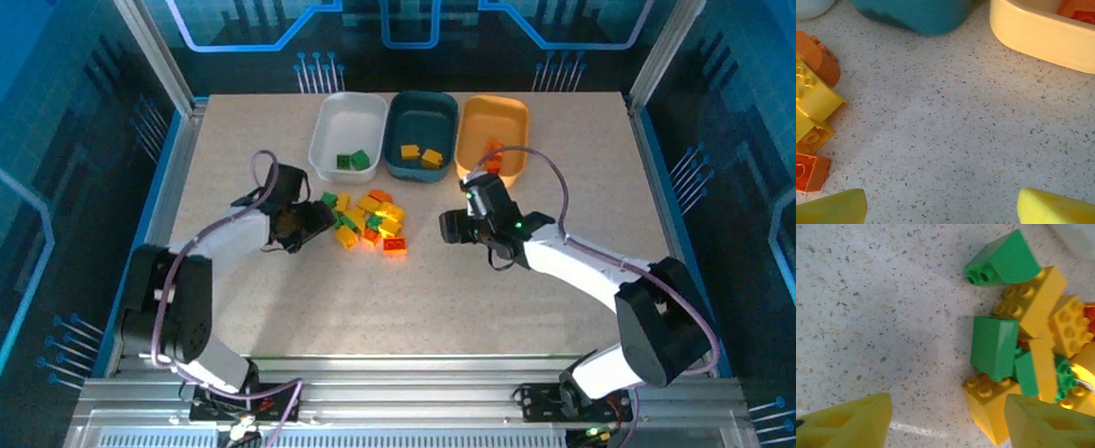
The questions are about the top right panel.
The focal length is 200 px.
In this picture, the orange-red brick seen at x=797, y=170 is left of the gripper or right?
left
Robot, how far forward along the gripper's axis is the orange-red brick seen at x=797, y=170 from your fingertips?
about 7.4 centimeters
